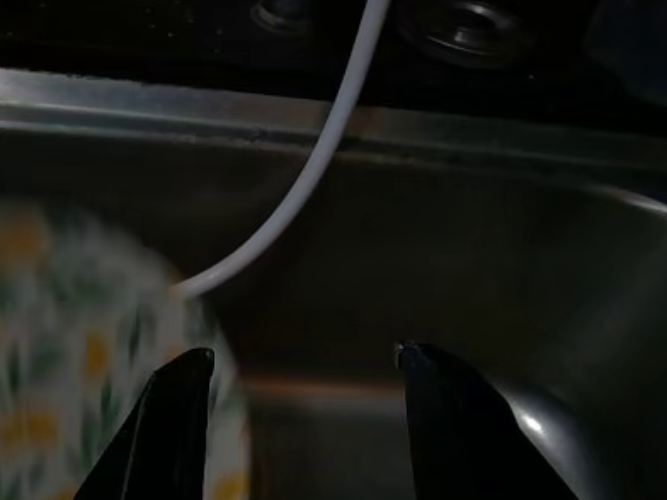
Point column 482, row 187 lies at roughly 36.9 cm from the camera.
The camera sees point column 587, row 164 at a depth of 38.3 cm.
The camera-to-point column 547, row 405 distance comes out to 45.5 cm.
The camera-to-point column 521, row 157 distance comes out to 37.3 cm.
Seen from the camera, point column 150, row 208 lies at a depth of 35.2 cm.
